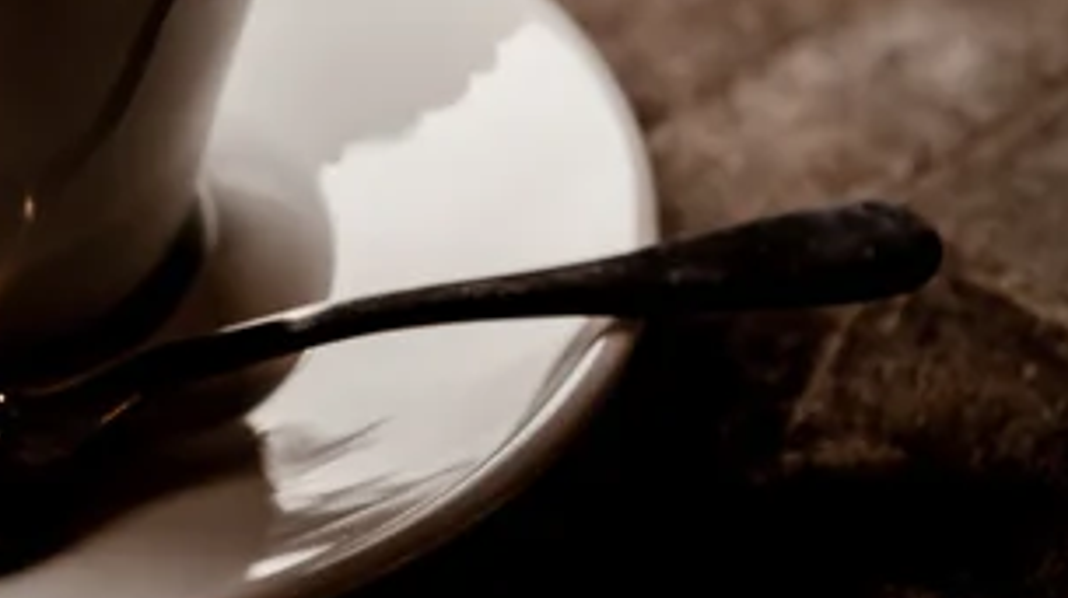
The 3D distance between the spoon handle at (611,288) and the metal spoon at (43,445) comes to 61 millimeters.
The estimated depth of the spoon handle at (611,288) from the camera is 375 millimeters.
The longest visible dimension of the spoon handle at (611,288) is 86 millimeters.
